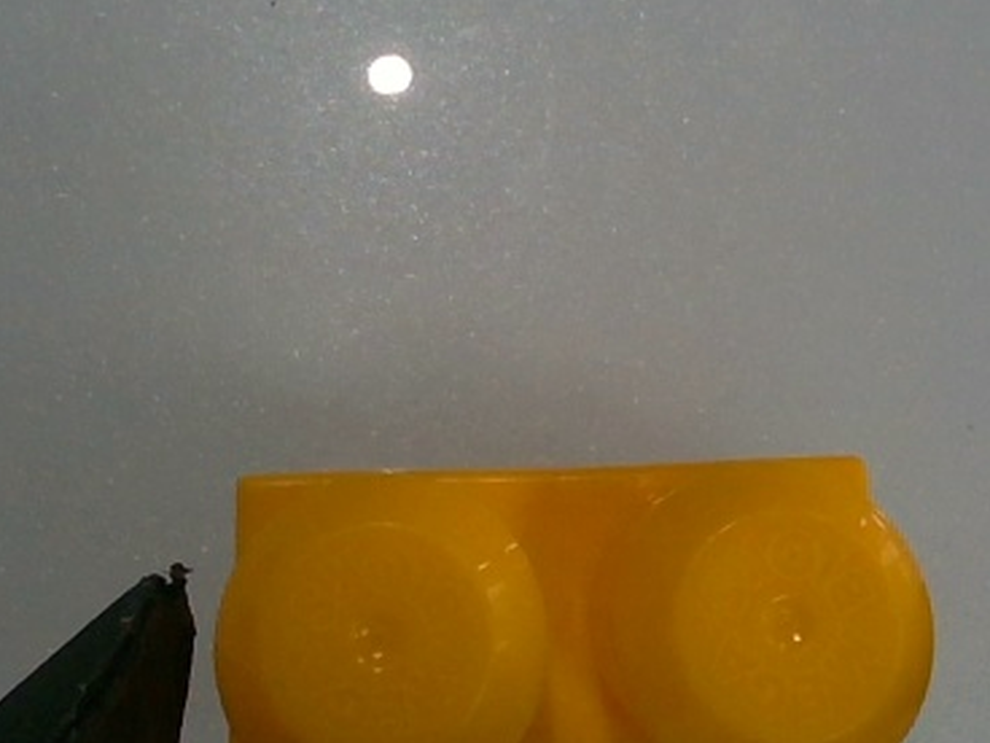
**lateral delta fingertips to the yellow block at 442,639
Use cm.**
1.3 left

